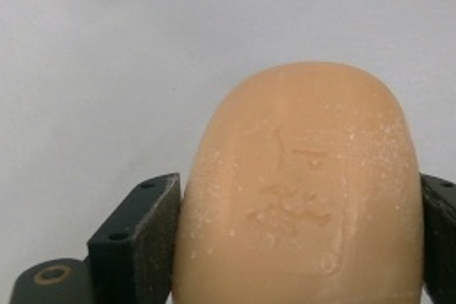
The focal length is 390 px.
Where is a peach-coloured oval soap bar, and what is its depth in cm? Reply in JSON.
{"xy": [297, 278], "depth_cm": 7.5}
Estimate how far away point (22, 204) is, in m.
0.161
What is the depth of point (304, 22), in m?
0.179
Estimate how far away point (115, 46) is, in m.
0.175
